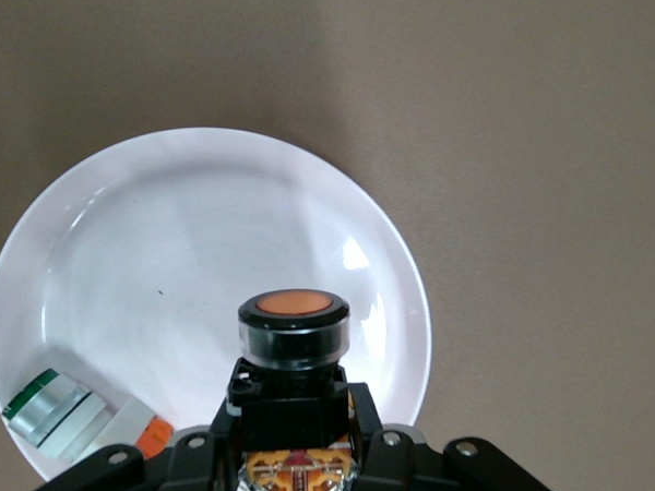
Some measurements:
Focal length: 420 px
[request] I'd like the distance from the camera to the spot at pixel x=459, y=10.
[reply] The depth is 180 millimetres.
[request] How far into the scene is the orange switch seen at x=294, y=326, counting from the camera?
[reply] Depth: 122 millimetres.
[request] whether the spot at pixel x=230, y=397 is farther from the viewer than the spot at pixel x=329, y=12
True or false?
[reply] False
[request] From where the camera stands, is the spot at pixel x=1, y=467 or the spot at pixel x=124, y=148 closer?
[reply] The spot at pixel x=124, y=148.
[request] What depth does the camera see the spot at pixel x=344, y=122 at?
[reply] About 184 millimetres from the camera.
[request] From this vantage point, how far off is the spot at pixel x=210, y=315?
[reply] Close to 189 millimetres.
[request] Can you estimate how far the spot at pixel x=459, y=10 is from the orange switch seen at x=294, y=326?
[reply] Somewhere around 152 millimetres.
